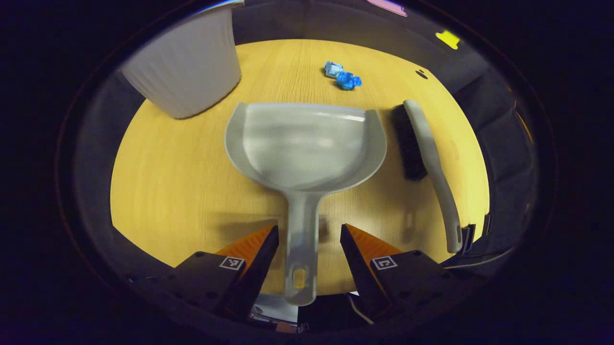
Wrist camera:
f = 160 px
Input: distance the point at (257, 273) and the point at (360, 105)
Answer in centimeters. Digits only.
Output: 26.4
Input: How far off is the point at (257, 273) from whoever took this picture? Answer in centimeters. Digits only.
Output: 7.9
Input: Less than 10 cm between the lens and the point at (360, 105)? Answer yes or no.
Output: No.
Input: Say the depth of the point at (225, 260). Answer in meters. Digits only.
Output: 0.068
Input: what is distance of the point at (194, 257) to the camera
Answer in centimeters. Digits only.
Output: 6.4
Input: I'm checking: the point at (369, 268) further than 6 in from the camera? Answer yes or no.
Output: No.
